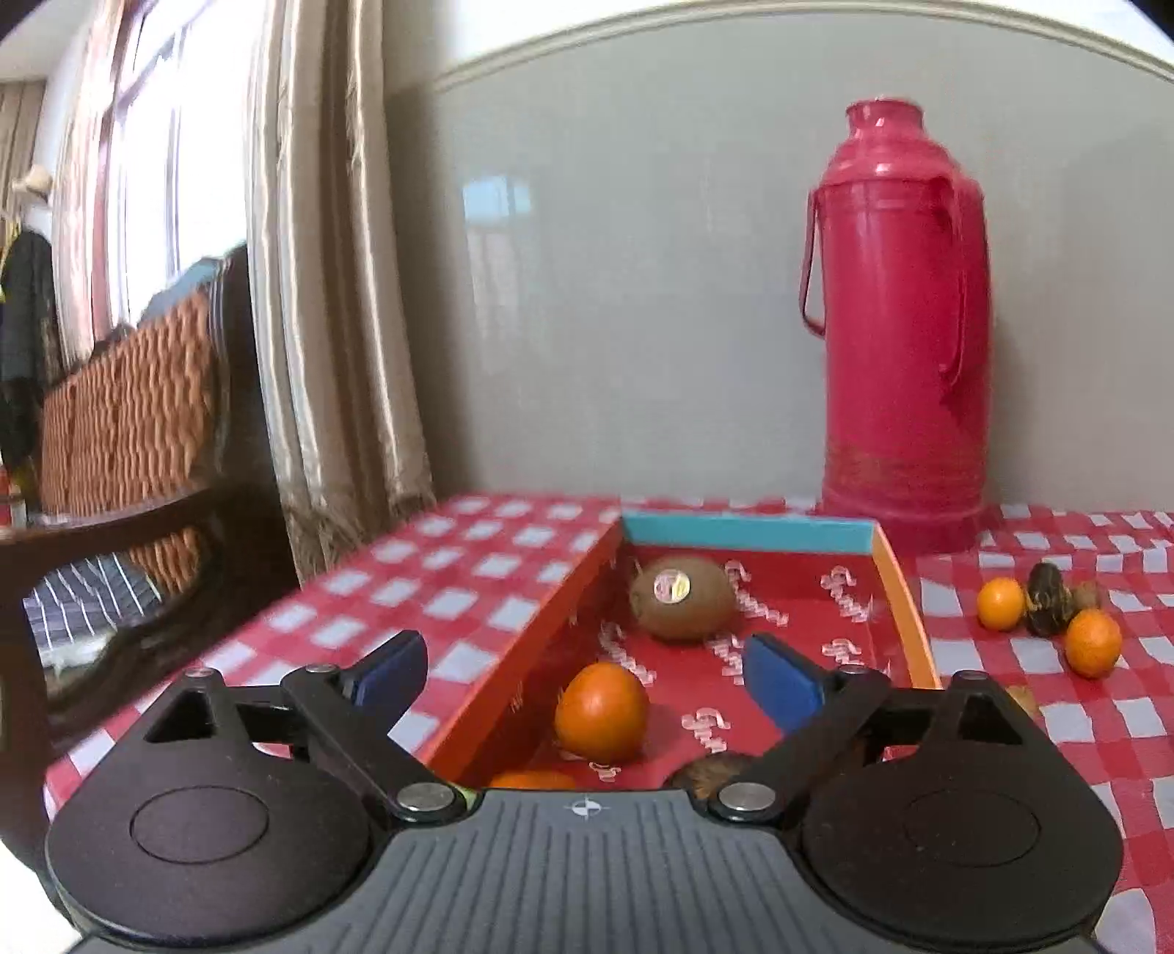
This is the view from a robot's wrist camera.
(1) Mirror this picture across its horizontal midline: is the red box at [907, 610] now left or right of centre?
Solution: right
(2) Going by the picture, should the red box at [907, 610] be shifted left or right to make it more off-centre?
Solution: right
